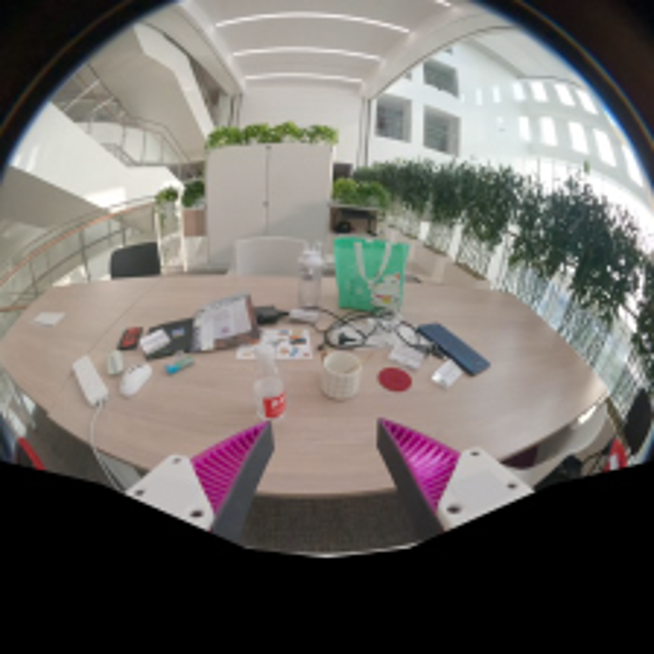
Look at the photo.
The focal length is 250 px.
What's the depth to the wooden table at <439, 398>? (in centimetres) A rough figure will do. 54
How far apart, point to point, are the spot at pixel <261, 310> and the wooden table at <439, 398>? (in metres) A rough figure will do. 0.59
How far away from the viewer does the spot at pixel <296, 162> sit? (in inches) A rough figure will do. 101
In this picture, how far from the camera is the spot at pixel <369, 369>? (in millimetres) 630
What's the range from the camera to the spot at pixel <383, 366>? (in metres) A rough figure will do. 0.64
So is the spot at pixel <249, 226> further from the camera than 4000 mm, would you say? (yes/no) no
